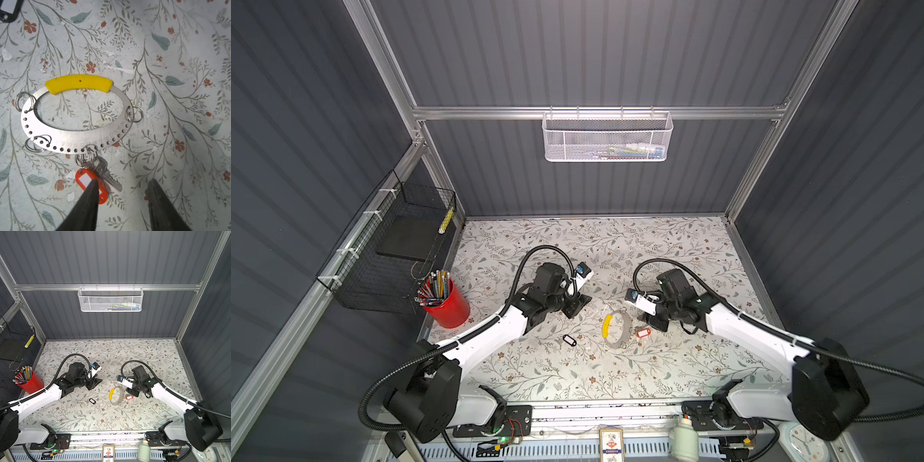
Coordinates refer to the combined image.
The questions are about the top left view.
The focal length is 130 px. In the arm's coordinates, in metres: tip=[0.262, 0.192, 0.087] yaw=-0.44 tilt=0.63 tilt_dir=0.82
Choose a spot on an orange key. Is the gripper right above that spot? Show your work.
Orange key: at (106, 172)
Spot straight below the gripper: (109, 162)
Gap right in the image ~ -0.005 m
Gap up in the image ~ -0.011 m
Image right, in the arm's axes = (cos(yaw), sin(yaw)) = (cos(-0.44), sin(-0.44)) = (0.905, -0.426)
Image up, in the arm's axes = (-sin(yaw), cos(yaw)) = (0.426, 0.905)
Move = gap right * image right + gap up * image up = -0.005 * (0.905, -0.426) + (-0.011) * (0.426, 0.905) = (-0.009, -0.008) m
Goal = tip + move = (0.262, 0.192) + (-0.009, -0.008) = (0.253, 0.184) m
Distance to move = sqrt((-0.009)**2 + (-0.008)**2) = 0.012 m
Lined up (within 0.02 m)? 0.012 < 0.02, so yes
